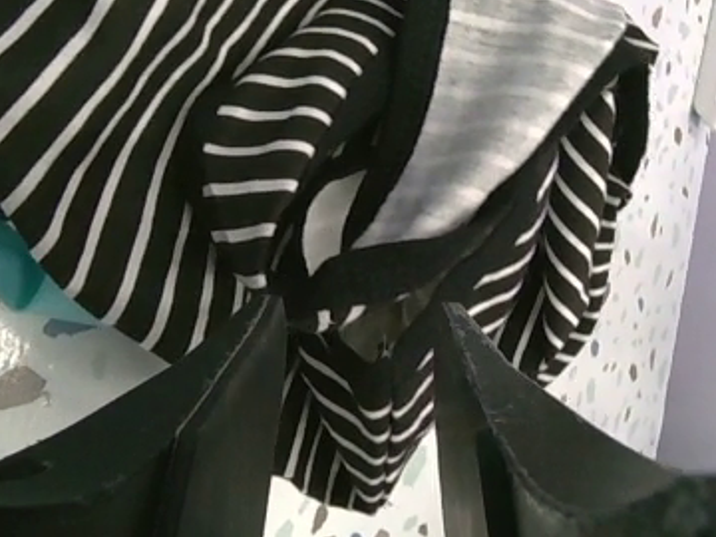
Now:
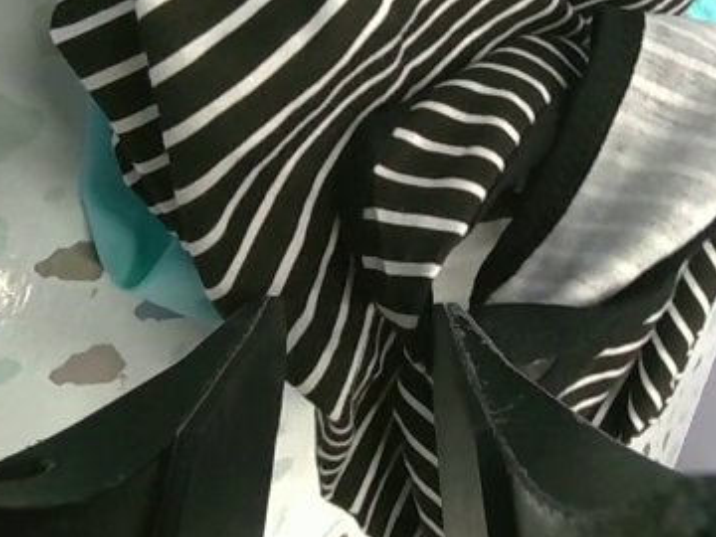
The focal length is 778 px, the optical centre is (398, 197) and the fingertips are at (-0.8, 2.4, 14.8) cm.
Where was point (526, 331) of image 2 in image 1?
[381, 269]
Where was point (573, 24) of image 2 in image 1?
out of view
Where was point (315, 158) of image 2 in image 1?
[149, 149]
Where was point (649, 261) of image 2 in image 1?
[492, 182]
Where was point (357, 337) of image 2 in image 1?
[228, 310]
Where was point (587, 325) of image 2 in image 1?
[445, 253]
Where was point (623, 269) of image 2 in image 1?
[467, 194]
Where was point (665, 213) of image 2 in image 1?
[499, 134]
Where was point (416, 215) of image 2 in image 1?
[248, 182]
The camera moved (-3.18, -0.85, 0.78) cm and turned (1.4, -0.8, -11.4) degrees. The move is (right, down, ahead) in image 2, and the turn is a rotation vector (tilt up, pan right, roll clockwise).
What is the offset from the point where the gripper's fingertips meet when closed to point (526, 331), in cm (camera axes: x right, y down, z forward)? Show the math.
Match in image 1: (381, 269)
Lens distortion: small
Corrected for the turn = (381, 269) rotated by (-1.4, 0.8, 11.4) degrees = (376, 284)
Parallax in x = 376 - 526 = -150 px
Pixels from centre = 376 - 398 = -22 px
Depth = (focal length × move right - pixels from centre × move ahead) / parallax = (778 × (-3.18) - (-22) × 0.78) / (-150) = (-2474.04 - (-17.16)) / (-150) = -2456.88 / (-150) = 16.4 cm
Right of the camera = (x - centre x) × depth / focal length = (526 - 398) × 16.4 / 778 = 2.7 cm
Down from the camera = (y - centre y) × depth / focal length = (331 - 197) × 16.4 / 778 = 2.8 cm
Offset = (right, down, depth) - fingertips = (2.7, 2.8, 16.4) - (-0.8, 2.4, 14.8) = (3.5, 0.4, 1.6) cm
Between the fingers? maybe
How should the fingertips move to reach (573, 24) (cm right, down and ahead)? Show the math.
Match in image 1: out of view, so can't triangulate
Depth ≈ 20.4 cm
Right of the camera = (x - centre x) × depth / focal length = (573 - 398) × 20.4 / 778 = 4.6 cm
Down from the camera = (y - centre y) × depth / focal length = (24 - 197) × 20.4 / 778 = -4.5 cm
Offset = (right, down, depth) - fingertips = (4.6, -4.5, 20.4) - (-0.8, 2.4, 14.8) = (5.4, -6.9, 5.6) cm
Between the fingers? no
